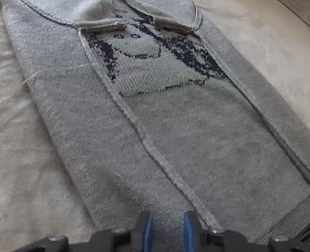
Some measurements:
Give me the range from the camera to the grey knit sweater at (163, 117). Around 9.7 inches.
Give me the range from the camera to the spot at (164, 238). Around 6.3 inches.
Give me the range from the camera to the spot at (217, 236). Around 3.9 inches.
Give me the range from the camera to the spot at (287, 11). Around 31.8 inches.
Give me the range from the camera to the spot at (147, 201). Around 7.0 inches.
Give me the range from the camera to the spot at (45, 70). Around 8.9 inches.
